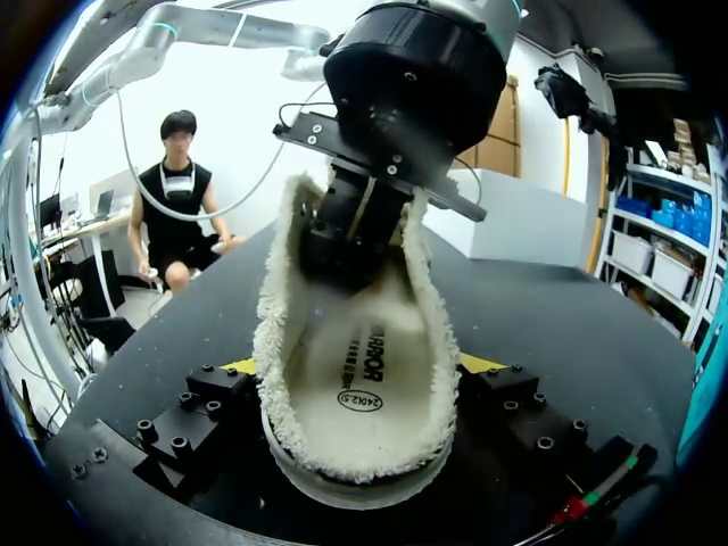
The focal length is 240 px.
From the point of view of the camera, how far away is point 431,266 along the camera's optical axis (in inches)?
12.28

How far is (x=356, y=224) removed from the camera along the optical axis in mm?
131

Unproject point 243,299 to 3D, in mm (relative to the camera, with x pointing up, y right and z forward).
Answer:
(-27, -109, 198)

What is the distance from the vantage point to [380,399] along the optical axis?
8.3 centimetres

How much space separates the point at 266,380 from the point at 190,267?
1291 mm

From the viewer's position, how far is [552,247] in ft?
1.168

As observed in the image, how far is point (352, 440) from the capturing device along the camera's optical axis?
0.196ft

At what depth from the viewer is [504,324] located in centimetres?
18.3

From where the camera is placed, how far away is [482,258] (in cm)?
36.1

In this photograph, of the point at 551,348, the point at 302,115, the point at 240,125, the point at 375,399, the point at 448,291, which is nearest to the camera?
the point at 375,399

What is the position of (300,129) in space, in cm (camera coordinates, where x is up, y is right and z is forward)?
(7.7, -3.5, 11.3)

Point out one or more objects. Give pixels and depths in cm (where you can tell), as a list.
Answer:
- insole (364,398): 8.5 cm
- shoe (286,342)

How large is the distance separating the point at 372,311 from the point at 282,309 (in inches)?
2.44

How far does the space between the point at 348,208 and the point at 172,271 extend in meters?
1.125

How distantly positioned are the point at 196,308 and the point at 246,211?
1.520 m

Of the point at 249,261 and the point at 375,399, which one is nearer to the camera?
the point at 375,399

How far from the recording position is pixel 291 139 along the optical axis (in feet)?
0.377

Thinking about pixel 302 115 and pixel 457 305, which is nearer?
pixel 302 115
